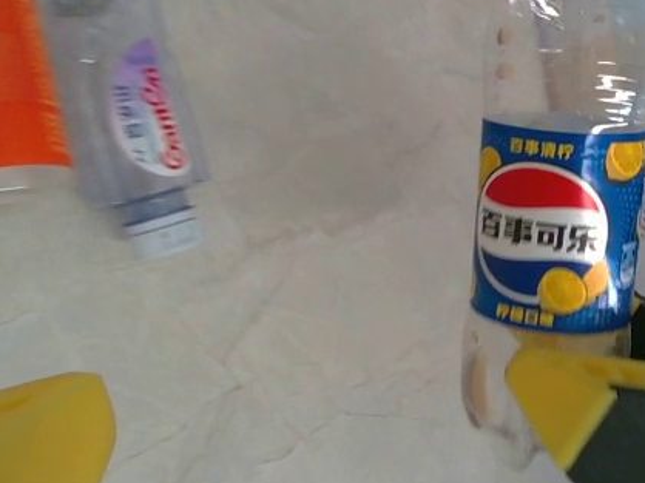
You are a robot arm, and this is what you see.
Which way does the blue-capped bottle at (x=577, y=48) travel if it's shoved inward, toward the photo's middle, left or right? -> left
Sweeping your eyes across from the right edge, would the blue-capped bottle at (x=577, y=48) be seen before or after the midpoint? -> before
